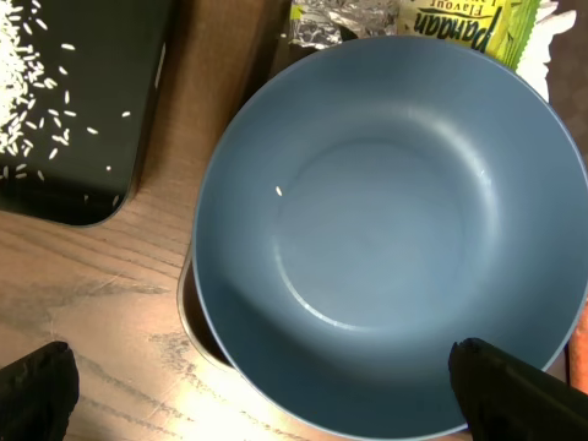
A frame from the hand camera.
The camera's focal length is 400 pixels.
The large dark blue round dish at pixel [396, 227] is located 171 mm from the end effector's fingertips.
